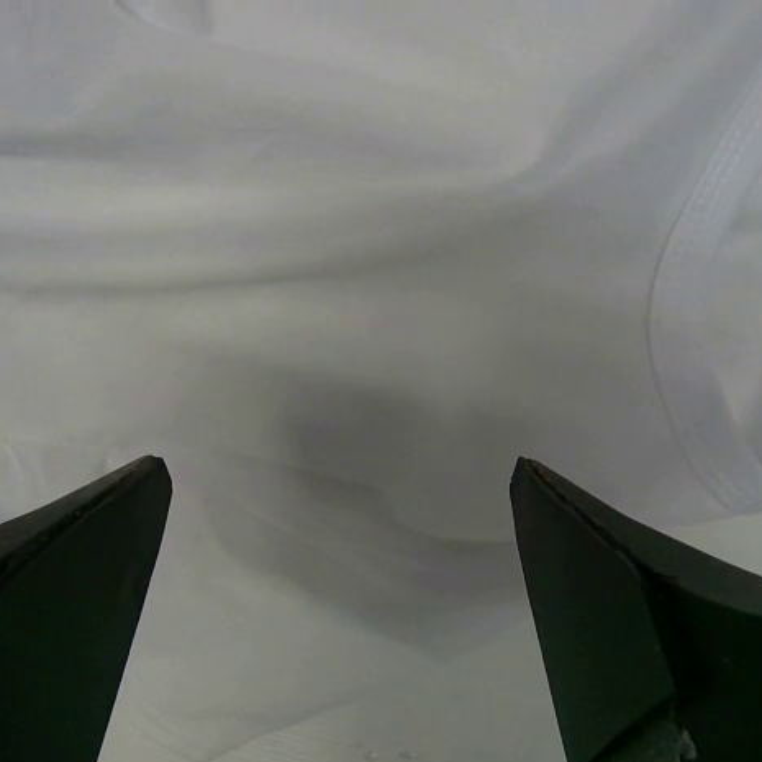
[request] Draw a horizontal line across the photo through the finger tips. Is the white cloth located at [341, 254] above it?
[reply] yes
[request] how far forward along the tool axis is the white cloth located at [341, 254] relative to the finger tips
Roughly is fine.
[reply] about 0.08 meters
